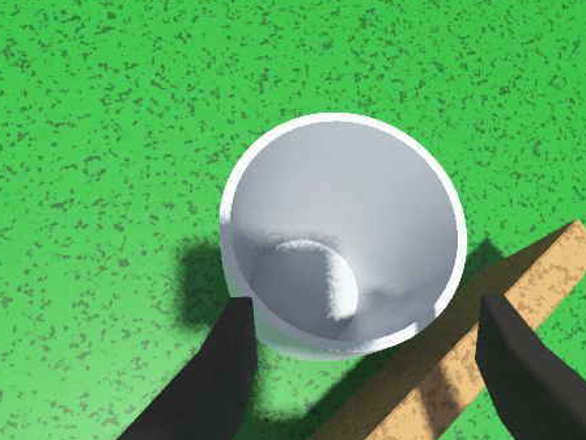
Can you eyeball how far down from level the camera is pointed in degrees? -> 69 deg.
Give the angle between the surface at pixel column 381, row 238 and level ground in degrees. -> 84 deg.
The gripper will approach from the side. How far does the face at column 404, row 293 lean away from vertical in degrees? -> 4 deg.
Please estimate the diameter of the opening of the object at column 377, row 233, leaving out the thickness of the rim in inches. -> 3 inches.
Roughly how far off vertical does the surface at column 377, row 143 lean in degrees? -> 0 deg.
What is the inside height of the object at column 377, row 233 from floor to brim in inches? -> 4 inches.
